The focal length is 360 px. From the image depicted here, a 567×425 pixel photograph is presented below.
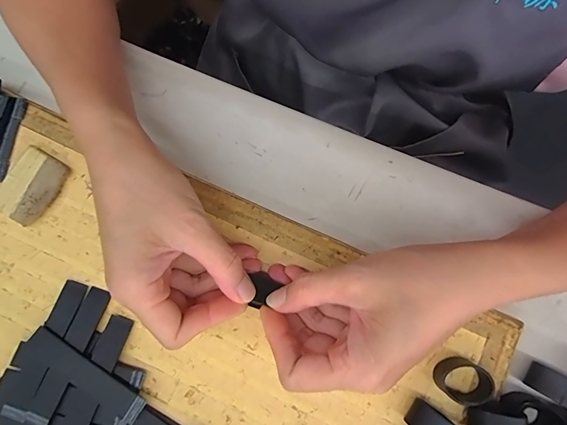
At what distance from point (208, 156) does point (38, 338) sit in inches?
6.99

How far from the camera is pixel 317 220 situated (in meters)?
0.281

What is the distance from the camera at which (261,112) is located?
0.295 m

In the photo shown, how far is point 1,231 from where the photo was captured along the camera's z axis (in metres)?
0.276

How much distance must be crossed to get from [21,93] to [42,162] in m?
0.081

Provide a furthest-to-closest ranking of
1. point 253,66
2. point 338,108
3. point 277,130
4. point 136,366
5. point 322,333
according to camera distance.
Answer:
1. point 253,66
2. point 338,108
3. point 277,130
4. point 136,366
5. point 322,333

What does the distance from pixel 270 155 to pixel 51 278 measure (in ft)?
0.617

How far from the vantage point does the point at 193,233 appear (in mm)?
208

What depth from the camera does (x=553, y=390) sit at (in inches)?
9.23

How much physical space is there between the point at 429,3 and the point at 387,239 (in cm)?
16.1

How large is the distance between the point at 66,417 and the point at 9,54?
0.989ft

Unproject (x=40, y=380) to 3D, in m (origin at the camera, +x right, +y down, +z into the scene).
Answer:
(-0.165, 0.114, 0.247)

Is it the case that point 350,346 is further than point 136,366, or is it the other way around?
point 136,366

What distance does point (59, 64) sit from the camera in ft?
0.758

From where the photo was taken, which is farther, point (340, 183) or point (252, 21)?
point (252, 21)

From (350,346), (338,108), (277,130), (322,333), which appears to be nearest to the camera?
(350,346)

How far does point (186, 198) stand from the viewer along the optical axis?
213mm

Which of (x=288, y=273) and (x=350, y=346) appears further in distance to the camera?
(x=288, y=273)

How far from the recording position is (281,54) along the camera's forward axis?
37.1 cm

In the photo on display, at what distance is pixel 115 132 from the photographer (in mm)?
211

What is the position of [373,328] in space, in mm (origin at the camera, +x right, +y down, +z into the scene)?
(47, 60, 188)

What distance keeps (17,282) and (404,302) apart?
0.272 m

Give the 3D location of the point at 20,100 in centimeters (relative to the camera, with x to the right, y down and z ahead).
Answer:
(-20.6, -8.8, 28.7)
